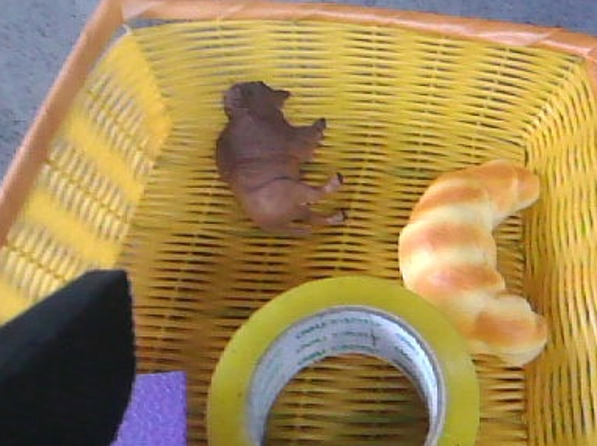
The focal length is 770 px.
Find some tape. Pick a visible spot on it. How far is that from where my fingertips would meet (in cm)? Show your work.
Where the fingertips would meet: pixel (426, 354), depth ≈ 11.7 cm
Tape: pixel (323, 318), depth ≈ 34.7 cm
Ahead = object depth − fingertip depth = 34.7 − 11.7 = 23.0 cm
Right of the fingertips ≈ -4.0 cm
Down from the fingertips ≈ 4.7 cm
Distance = √(ahead² + right² + down²) = √(23.0² + (-4.0)² + 4.7²) = 23.8 cm
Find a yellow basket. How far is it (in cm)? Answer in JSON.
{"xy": [110, 183], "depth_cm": 40.3}
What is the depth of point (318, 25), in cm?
43.9
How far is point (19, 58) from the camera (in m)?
0.498
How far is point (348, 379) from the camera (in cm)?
37.6
